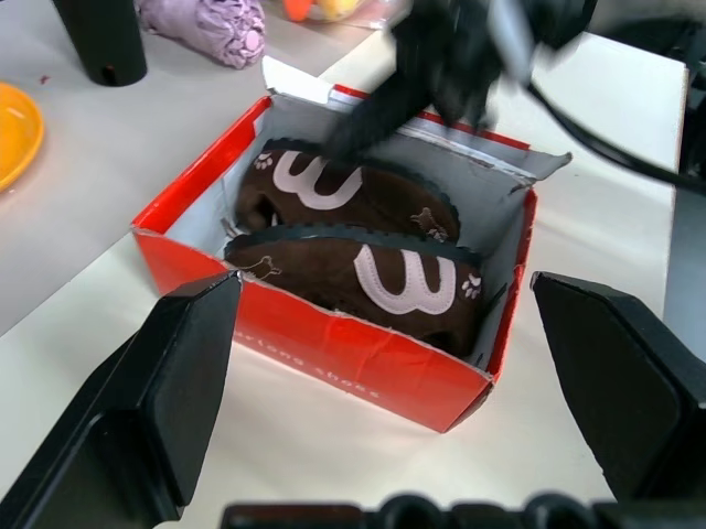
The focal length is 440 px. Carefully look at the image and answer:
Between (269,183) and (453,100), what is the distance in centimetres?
11.4

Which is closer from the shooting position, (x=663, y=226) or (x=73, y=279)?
(x=73, y=279)

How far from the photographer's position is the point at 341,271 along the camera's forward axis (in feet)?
0.698

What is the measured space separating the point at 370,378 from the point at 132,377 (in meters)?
0.168

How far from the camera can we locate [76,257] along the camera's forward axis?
0.283 m

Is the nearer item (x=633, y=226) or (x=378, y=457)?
(x=378, y=457)

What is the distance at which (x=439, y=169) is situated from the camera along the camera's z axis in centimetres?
26.2

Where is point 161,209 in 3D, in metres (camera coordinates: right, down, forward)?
(-0.094, -0.027, 0.216)

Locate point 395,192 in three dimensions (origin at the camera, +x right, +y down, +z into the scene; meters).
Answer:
(0.025, -0.042, 0.254)

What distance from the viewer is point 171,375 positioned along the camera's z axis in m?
0.065

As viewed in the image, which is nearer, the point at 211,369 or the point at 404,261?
the point at 211,369

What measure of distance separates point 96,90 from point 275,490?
14.49 inches

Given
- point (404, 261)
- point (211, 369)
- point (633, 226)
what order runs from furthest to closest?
point (633, 226)
point (404, 261)
point (211, 369)

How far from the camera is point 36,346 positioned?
25.1 cm

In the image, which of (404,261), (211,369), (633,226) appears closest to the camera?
(211,369)

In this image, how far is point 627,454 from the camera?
7.0 cm

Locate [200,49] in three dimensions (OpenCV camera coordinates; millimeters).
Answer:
(-150, -214, 427)

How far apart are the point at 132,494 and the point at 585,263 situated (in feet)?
1.132

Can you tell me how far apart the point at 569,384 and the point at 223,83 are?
412mm

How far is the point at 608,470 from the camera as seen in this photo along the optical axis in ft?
0.244

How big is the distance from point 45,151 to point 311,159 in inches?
8.87

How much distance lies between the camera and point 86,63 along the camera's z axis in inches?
14.56

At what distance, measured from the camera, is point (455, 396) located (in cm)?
19.9
